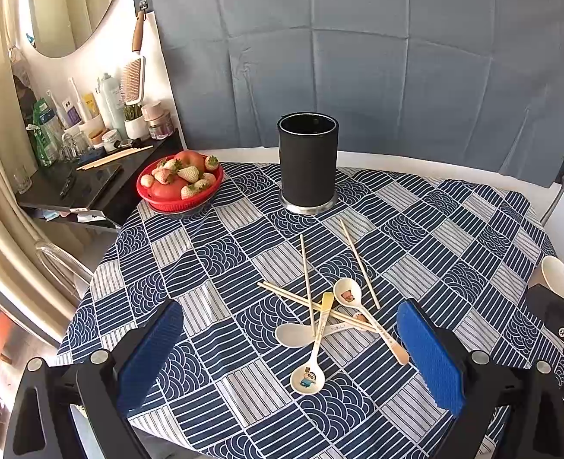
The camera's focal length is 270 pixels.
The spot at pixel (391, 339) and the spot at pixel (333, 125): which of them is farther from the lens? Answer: the spot at pixel (333, 125)
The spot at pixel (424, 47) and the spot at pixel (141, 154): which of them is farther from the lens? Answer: the spot at pixel (141, 154)
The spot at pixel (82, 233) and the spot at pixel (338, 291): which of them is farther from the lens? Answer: the spot at pixel (82, 233)
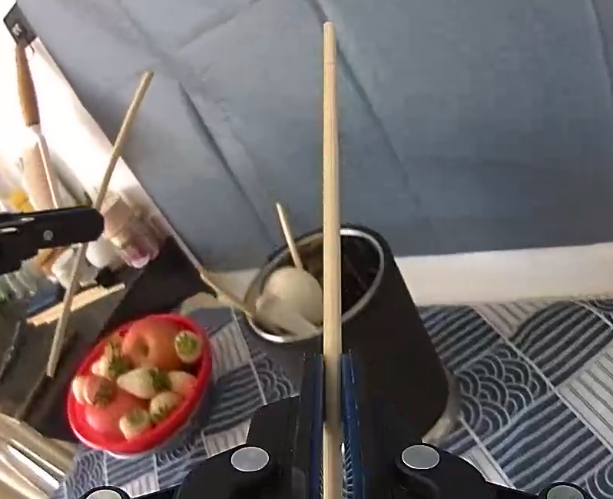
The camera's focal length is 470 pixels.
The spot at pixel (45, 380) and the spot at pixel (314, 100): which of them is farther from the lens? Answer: the spot at pixel (45, 380)
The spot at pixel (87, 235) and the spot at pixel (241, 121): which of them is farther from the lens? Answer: the spot at pixel (241, 121)
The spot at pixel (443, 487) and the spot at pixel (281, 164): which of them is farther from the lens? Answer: the spot at pixel (281, 164)
